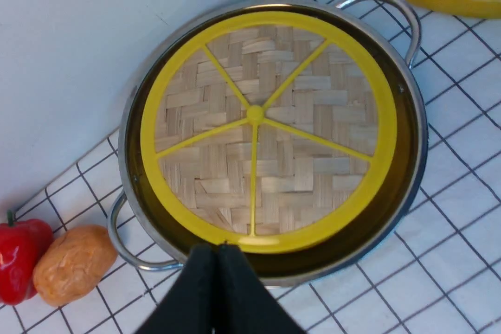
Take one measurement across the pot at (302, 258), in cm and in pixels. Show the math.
True span: about 27.6 cm
Opposite edges: (118, 143), (427, 143)
Span in pixels = 427 - 118 = 309 px
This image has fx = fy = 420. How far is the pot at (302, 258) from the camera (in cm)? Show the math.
Distance = focal length * true span / span in pixels = 420 * 27.6 / 309 = 37.5 cm
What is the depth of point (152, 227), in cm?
37.9
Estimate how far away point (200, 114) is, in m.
0.363
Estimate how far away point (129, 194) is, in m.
0.394
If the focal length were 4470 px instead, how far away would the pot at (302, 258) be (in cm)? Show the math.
Distance = focal length * true span / span in pixels = 4470 * 27.6 / 309 = 399.3 cm
